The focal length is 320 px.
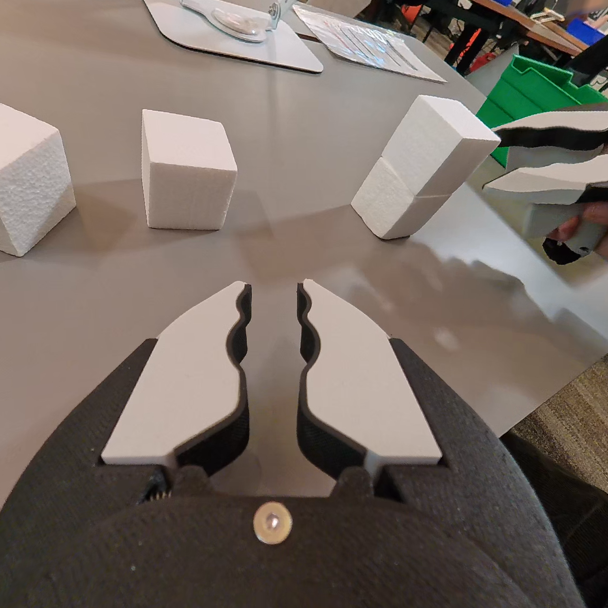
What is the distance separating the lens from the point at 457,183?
0.851 ft

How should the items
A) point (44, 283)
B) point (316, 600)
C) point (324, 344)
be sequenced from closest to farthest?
point (316, 600) → point (324, 344) → point (44, 283)

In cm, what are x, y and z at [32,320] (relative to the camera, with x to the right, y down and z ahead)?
(-13.1, 0.8, 14.2)

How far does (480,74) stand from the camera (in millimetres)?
2733

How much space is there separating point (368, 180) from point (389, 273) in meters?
0.08

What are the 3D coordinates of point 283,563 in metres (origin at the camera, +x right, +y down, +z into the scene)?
(-0.003, 0.037, 0.045)

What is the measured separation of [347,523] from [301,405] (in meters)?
0.03

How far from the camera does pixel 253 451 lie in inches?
5.98

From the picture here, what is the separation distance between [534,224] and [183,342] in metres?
0.28

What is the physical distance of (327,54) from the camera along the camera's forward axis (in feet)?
1.68

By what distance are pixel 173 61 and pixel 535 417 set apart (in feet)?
5.13

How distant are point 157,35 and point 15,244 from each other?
0.33 meters

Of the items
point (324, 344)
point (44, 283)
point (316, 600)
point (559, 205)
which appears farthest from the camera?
point (559, 205)

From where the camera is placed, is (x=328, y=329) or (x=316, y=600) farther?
(x=328, y=329)

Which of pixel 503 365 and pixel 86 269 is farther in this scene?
pixel 503 365

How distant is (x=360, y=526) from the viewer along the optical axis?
0.05m

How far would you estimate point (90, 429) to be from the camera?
64 millimetres

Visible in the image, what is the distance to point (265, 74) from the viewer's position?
39.0cm

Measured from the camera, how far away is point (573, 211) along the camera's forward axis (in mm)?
254

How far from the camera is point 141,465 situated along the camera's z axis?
0.195 feet

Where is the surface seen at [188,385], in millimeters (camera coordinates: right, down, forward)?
(-29, 20, 76)

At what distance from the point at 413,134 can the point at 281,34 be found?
0.38 m

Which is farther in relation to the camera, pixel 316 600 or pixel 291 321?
pixel 291 321
